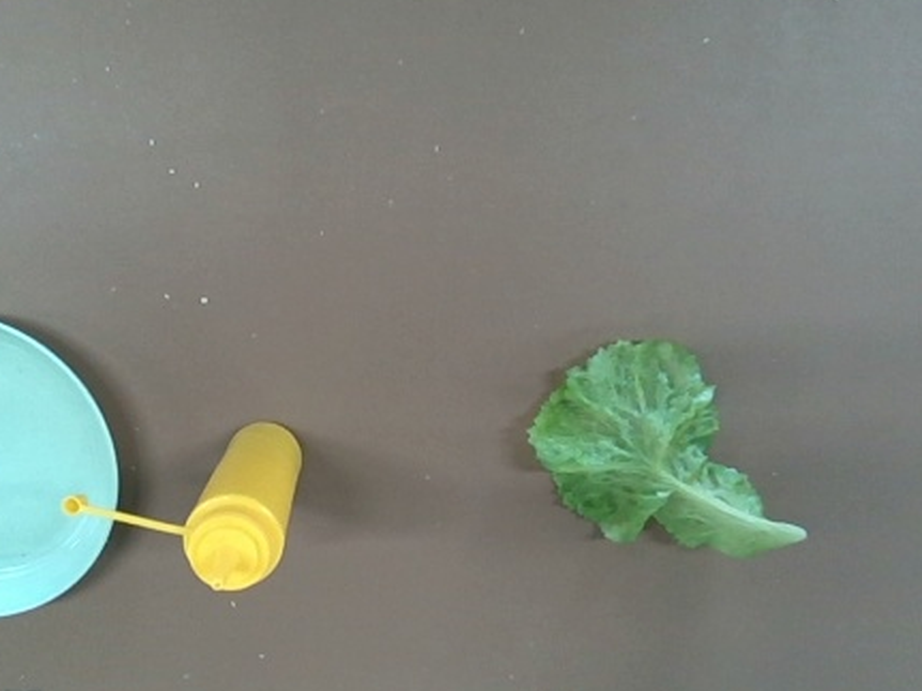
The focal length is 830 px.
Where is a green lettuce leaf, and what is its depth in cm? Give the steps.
Location: (623, 435)
Edge pixels: (587, 363), (701, 544)
Size in the image = sqrt((701 - 587)^2 + (544 - 363)^2) = 214 px
True size: about 13.5 cm
Distance = focal length * true size / size in the image = 830 * 13.5 / 214 = 52.4 cm
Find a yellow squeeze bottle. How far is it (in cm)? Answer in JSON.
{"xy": [238, 525], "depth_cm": 37.6}
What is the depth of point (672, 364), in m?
0.492
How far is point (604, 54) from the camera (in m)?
0.462
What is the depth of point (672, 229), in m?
0.485
